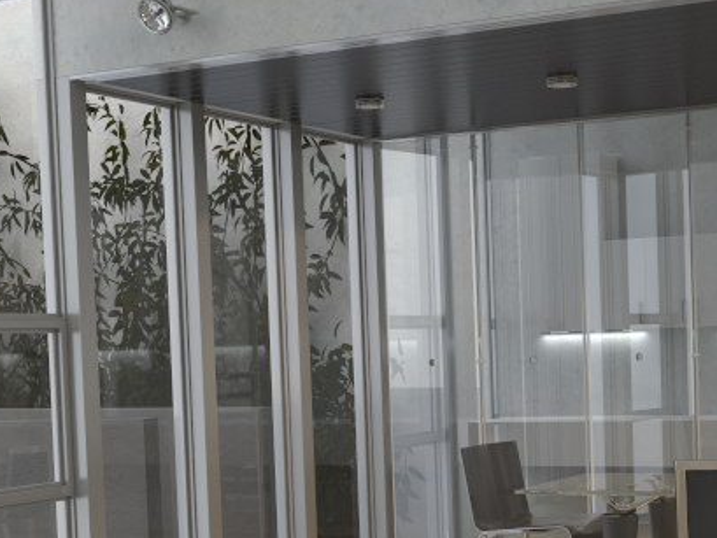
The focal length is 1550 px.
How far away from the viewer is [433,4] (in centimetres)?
634

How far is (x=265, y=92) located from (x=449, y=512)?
9.67 ft

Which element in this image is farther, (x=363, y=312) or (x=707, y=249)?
(x=363, y=312)

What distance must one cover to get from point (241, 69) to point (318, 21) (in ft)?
2.22

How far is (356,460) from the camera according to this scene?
31.1ft

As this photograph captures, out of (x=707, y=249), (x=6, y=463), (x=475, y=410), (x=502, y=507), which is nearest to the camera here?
(x=6, y=463)

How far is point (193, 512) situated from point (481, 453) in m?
1.52

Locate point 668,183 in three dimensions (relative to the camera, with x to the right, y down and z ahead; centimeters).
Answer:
(173, -48, 867)

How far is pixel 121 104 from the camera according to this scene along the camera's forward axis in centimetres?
778

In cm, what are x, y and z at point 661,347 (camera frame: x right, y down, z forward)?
(171, 44, 866)

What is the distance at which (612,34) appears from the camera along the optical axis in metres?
6.54

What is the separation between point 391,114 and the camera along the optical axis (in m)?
8.65

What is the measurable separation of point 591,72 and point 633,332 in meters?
1.89

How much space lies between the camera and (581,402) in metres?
8.94

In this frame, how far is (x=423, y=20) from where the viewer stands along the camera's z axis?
251 inches

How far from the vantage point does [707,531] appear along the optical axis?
6.26 m

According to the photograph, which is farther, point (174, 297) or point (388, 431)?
point (388, 431)

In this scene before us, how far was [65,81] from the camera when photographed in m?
7.30

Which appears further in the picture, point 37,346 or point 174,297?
point 174,297

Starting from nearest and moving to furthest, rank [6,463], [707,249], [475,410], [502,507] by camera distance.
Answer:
[6,463] → [502,507] → [707,249] → [475,410]

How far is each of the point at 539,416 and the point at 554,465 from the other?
0.99ft

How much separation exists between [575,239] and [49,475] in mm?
3421

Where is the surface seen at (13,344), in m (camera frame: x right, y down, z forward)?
(-1.52, 0.34, 7.01)
